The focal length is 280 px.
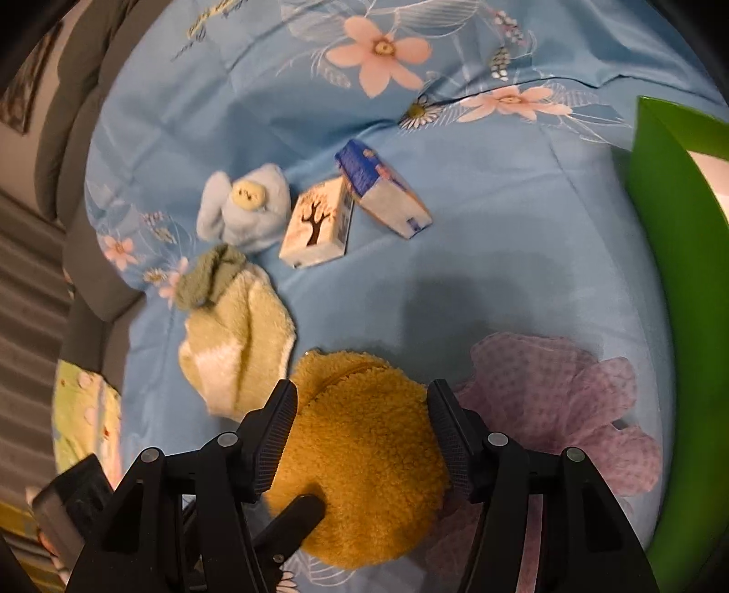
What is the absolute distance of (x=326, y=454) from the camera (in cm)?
12.0

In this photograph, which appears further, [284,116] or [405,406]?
[284,116]

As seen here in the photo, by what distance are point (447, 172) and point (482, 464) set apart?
19.0cm

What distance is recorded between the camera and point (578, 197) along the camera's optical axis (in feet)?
0.410

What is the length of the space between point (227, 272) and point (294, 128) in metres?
0.176

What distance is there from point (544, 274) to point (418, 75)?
0.215 metres

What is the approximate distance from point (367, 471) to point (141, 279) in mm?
621

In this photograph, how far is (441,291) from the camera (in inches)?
6.24

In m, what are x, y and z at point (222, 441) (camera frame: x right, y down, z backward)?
(-0.042, 0.039, -0.071)

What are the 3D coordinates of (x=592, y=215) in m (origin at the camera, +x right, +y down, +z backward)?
(0.137, -0.057, -0.118)

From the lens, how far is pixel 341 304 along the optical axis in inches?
7.70

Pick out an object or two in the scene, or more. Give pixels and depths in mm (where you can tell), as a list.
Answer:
- lilac cloth (556, 402): 85 mm
- green bin (684, 274)

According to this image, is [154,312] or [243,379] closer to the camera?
[243,379]

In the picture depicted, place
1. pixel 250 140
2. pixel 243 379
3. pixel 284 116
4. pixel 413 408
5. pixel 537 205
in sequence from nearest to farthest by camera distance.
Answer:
1. pixel 413 408
2. pixel 537 205
3. pixel 243 379
4. pixel 284 116
5. pixel 250 140

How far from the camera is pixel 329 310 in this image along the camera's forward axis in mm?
200

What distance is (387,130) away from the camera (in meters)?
0.255

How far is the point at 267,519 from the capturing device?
159 mm

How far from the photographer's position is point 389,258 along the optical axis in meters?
0.188
